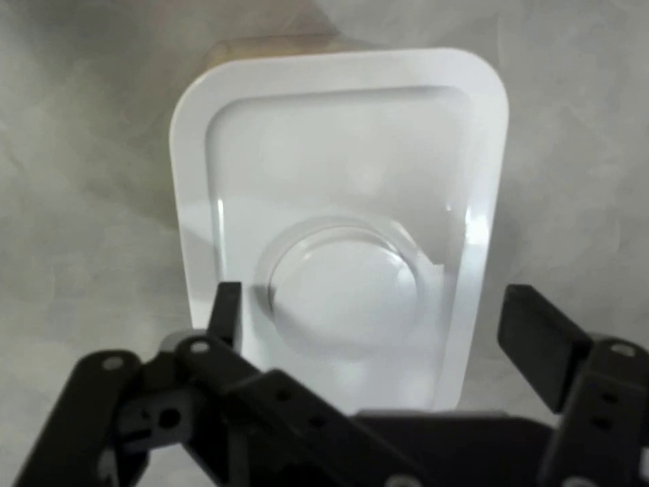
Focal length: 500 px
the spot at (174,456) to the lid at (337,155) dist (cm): 35.8
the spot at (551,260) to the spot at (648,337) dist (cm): 14.0
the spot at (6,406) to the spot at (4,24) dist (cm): 28.2
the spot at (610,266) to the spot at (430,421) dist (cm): 37.3
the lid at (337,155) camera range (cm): 17.5
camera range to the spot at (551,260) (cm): 39.6
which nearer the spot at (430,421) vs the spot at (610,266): spot at (430,421)
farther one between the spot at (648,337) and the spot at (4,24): spot at (648,337)
